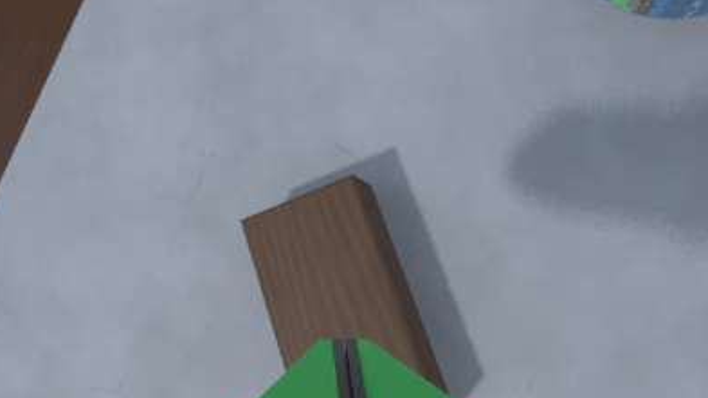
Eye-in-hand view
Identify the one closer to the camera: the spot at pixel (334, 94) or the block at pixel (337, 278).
the block at pixel (337, 278)

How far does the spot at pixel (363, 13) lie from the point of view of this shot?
about 265 millimeters

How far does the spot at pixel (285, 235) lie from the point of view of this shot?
about 226 millimeters

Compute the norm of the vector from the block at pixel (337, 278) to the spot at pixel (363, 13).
about 126 millimeters

